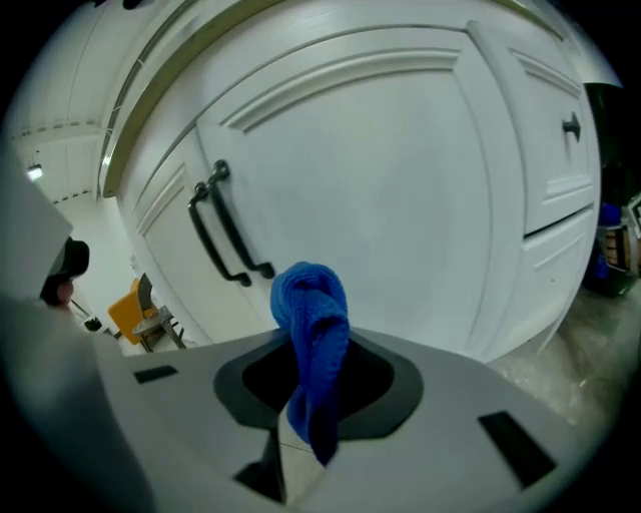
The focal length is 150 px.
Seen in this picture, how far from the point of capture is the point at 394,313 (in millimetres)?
151

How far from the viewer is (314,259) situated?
0.142 meters

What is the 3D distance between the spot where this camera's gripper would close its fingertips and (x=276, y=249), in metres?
0.078

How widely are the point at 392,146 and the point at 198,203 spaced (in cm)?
19.5

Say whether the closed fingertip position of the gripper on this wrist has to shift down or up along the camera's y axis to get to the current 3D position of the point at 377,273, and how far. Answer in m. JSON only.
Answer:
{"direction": "up", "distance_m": 0.034}

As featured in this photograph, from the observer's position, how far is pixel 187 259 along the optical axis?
181mm

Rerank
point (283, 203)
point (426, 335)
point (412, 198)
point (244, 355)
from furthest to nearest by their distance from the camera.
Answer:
1. point (426, 335)
2. point (283, 203)
3. point (412, 198)
4. point (244, 355)

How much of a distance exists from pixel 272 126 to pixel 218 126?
6.1 centimetres

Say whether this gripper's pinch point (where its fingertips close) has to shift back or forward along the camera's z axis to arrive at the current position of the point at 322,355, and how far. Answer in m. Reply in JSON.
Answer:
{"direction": "back", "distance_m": 0.030}

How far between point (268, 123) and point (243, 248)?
0.394 feet

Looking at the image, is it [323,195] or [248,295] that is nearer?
[323,195]

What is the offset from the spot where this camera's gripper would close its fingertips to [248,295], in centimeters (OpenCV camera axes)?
(-8.7, 0.2, 7.3)

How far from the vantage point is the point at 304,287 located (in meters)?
0.090

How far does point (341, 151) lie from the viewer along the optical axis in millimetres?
102

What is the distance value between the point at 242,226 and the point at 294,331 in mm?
113

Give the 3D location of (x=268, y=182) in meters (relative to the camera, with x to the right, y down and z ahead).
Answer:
(-0.046, -0.060, 0.121)

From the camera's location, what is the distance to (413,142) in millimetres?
89

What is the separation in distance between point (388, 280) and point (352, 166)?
105mm

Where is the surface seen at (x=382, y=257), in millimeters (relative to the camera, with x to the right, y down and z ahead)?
(53, 4, 129)

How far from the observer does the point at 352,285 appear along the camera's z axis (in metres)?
0.146

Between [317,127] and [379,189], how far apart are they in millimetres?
68

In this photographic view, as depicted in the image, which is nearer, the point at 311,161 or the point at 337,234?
the point at 311,161

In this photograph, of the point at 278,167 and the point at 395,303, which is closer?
the point at 278,167

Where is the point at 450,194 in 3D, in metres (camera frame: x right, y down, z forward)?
(0.104, -0.047, 0.097)

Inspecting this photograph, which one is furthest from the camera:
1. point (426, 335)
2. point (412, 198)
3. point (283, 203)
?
point (426, 335)

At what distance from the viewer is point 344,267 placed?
0.459 ft

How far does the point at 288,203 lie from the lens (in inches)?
4.94
